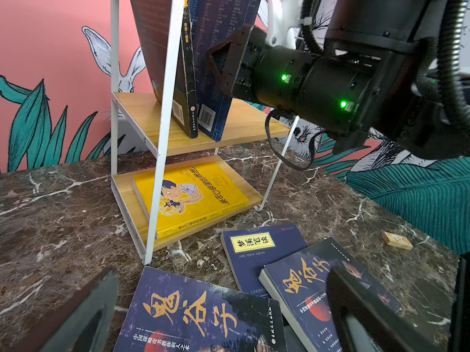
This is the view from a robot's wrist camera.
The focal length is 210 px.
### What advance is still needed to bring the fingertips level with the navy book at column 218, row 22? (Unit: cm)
25.0 centimetres

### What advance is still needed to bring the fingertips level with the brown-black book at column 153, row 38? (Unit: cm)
25.3 centimetres

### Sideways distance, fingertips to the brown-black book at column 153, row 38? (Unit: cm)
8.4 centimetres to the left

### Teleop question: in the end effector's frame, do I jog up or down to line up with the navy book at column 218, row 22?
up

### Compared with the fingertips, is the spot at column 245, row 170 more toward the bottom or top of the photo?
top

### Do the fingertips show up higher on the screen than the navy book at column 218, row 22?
no

